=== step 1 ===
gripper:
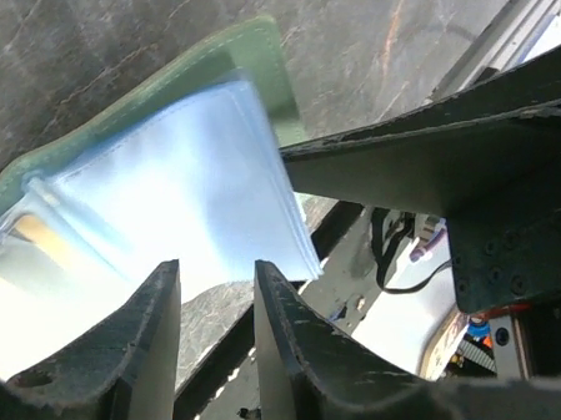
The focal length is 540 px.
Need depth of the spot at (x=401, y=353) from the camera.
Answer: It's about 23.7 inches away.
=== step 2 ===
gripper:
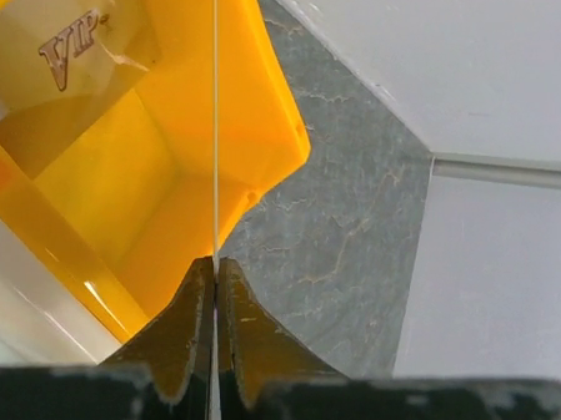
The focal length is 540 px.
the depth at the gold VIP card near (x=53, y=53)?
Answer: Roughly 6.4 inches from the viewpoint.
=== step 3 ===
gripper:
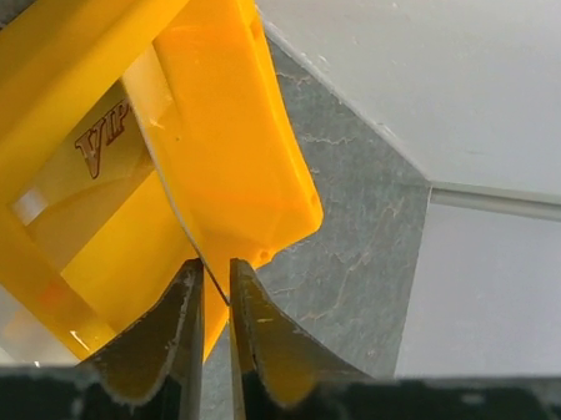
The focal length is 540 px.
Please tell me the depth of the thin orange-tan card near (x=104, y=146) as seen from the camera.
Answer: Looks like 7.3 inches.
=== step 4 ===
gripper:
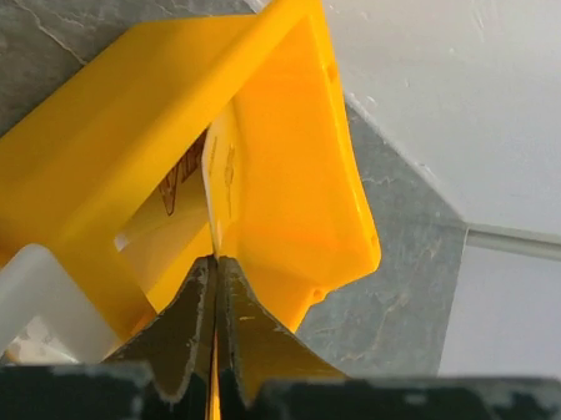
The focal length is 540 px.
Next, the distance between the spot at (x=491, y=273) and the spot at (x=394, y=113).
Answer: Roughly 17.8 inches in a straight line.
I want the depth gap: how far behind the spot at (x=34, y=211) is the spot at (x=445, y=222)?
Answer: That's about 21.1 inches.
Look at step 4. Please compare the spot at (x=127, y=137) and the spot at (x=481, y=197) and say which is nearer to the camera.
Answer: Closer: the spot at (x=127, y=137)
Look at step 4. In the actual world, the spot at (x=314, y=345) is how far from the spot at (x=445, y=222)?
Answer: It comes to 12.7 inches.
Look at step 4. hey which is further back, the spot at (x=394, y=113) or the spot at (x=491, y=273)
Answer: the spot at (x=491, y=273)
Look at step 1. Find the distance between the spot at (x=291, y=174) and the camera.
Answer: 6.7 inches.
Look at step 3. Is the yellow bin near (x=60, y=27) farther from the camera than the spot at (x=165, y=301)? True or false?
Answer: True
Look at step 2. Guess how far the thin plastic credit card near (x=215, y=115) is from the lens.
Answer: That's 9.3 inches.
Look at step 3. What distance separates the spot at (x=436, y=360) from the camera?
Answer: About 30.0 inches from the camera.
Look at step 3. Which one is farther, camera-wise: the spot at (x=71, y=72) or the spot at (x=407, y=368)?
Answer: The spot at (x=407, y=368) is the more distant one.
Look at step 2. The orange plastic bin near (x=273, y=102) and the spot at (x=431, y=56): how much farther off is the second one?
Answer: Looks like 8.2 inches.
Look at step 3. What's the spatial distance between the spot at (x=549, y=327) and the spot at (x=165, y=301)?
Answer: I'd say 28.4 inches.
